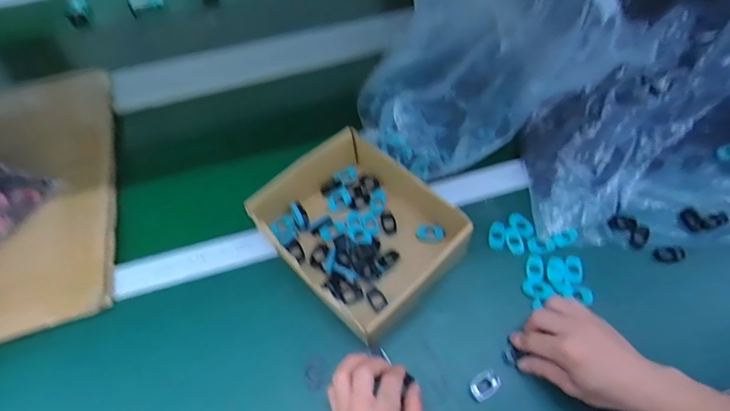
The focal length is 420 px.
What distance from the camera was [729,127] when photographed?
1.779 ft

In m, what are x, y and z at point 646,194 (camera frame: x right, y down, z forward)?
(0.369, -0.014, 0.545)

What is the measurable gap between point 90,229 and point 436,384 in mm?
476

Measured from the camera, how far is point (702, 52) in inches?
21.15

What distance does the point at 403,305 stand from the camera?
0.484 meters

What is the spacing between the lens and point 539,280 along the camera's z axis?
49.2 centimetres

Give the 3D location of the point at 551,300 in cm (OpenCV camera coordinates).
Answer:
(19.3, 9.8, 43.1)

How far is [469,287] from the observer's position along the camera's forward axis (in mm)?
494

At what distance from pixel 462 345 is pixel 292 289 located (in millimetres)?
218

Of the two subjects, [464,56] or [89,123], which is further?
[89,123]

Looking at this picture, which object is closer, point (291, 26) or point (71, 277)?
point (71, 277)

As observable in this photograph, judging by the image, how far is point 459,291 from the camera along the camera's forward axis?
1.613ft

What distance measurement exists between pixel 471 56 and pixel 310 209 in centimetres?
29.8

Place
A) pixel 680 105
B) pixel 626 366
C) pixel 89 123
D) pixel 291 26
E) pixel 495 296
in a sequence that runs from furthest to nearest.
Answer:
1. pixel 291 26
2. pixel 89 123
3. pixel 680 105
4. pixel 495 296
5. pixel 626 366

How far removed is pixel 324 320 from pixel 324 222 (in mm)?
123

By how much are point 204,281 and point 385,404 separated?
0.953ft

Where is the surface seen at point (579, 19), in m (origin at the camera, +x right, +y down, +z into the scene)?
(0.189, -0.164, 0.370)

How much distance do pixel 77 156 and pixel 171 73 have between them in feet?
1.399

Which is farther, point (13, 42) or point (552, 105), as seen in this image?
point (13, 42)

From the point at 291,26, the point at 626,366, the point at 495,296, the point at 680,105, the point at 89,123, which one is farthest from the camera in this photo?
the point at 291,26

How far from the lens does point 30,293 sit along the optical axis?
519 millimetres

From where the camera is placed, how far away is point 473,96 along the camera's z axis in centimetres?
58.2

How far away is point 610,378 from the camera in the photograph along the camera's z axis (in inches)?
14.71
